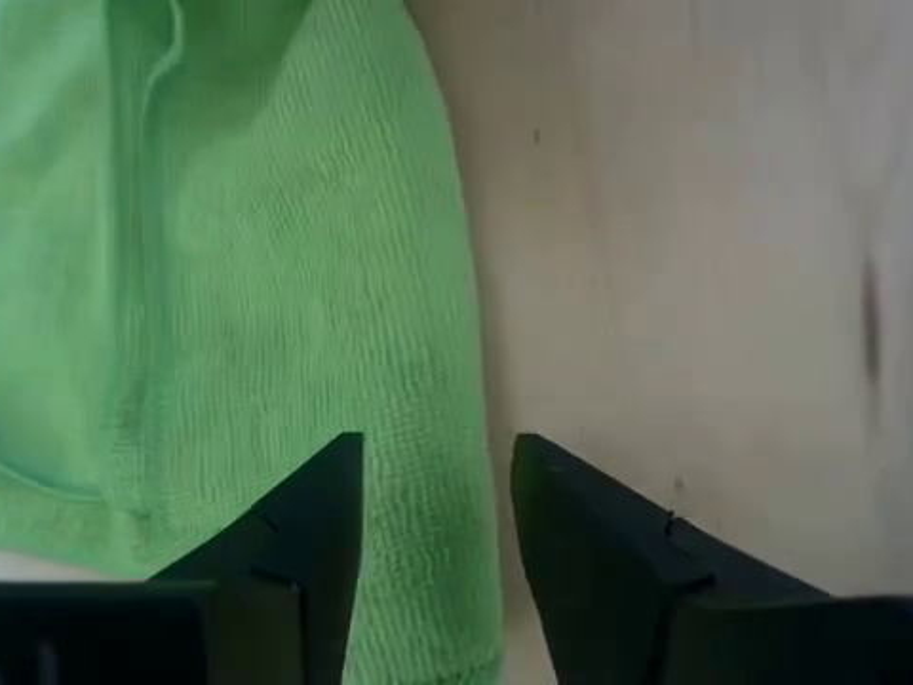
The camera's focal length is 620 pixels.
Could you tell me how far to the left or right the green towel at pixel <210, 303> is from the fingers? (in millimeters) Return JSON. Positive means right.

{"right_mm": -58}

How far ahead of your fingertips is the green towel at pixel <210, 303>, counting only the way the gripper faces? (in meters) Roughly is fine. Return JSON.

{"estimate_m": 0.07}

